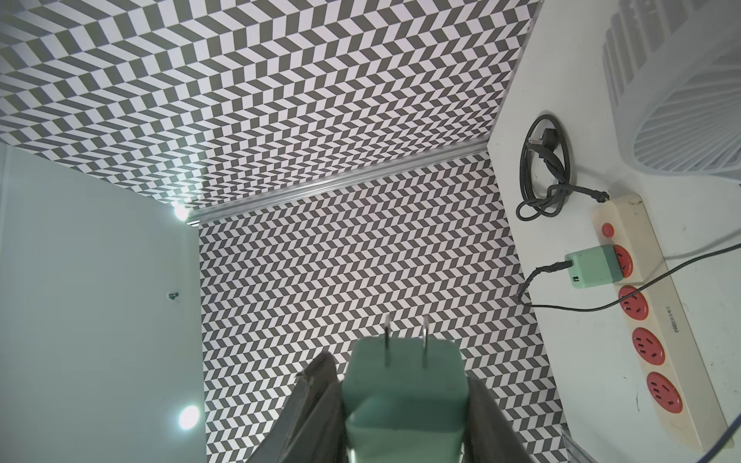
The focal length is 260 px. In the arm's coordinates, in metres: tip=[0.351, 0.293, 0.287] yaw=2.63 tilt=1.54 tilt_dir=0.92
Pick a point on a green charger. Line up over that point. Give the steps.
Green charger: at (401, 413)
Where the gripper would land: right of the picture
Gap right in the picture ≈ -0.015 m
Gap up in the picture ≈ 0.023 m
Picture right, in the arm's axes = (cos(yaw), sin(yaw)) = (cos(2.63), sin(2.63)) = (-0.872, 0.490)
Picture up, in the arm's axes = (-sin(yaw), cos(yaw)) = (-0.490, -0.872)
Move = gap right × picture right + gap up × picture up = -0.015 × (-0.872, 0.490) + 0.023 × (-0.490, -0.872) = (0.002, -0.027) m
New position = tip + move = (0.351, 0.293) + (0.002, -0.027) = (0.353, 0.266) m
Length of the move = √(0.002² + (-0.027)²) = 0.027 m
Already lined up (within 0.02 m)? 0.027 ≥ 0.02, so no
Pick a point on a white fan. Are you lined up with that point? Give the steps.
White fan: at (681, 80)
Where the gripper would land: right of the picture
Gap right in the picture ≈ -0.078 m
Gap up in the picture ≈ -0.053 m
Picture right, in the arm's axes = (cos(yaw), sin(yaw)) = (cos(2.63), sin(2.63)) = (-0.872, 0.490)
Picture up, in the arm's axes = (-sin(yaw), cos(yaw)) = (-0.490, -0.872)
Move = gap right × picture right + gap up × picture up = -0.078 × (-0.872, 0.490) + (-0.053) × (-0.490, -0.872) = (0.094, 0.008) m
New position = tip + move = (0.351, 0.293) + (0.094, 0.008) = (0.445, 0.301) m
Length of the move = √(0.094² + 0.008²) = 0.094 m
Lined up (within 0.02 m)? 0.094 ≥ 0.02, so no
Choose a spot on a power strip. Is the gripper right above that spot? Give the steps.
Power strip: at (673, 320)
Where the gripper would land: right of the picture
Gap right in the picture ≈ 0.127 m (as if seen from straight overhead; perspective puts the point's pixel left of the landing spot)
Gap up in the picture ≈ -0.148 m
Picture right, in the arm's axes = (cos(yaw), sin(yaw)) = (cos(2.63), sin(2.63)) = (-0.872, 0.490)
Picture up, in the arm's axes = (-sin(yaw), cos(yaw)) = (-0.490, -0.872)
Move = gap right × picture right + gap up × picture up = 0.127 × (-0.872, 0.490) + (-0.148) × (-0.490, -0.872) = (-0.038, 0.191) m
New position = tip + move = (0.351, 0.293) + (-0.038, 0.191) = (0.313, 0.484) m
Length of the move = √((-0.038)² + 0.191²) = 0.195 m
Lined up (within 0.02 m)? 0.195 ≥ 0.02, so no
